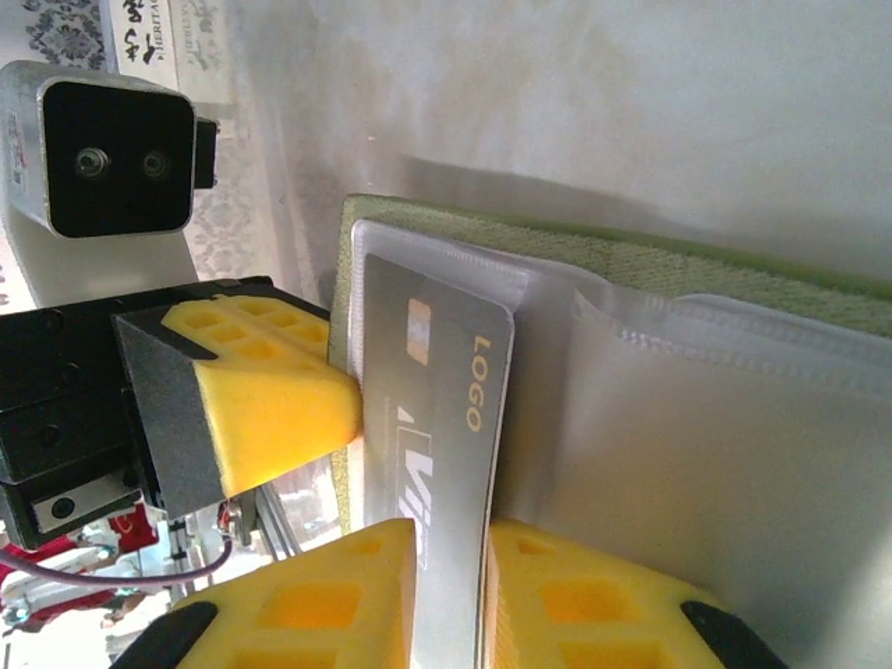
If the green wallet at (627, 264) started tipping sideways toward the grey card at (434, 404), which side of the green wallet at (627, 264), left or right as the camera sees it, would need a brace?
left
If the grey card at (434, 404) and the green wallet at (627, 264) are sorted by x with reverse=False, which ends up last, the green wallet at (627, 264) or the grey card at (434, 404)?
the green wallet
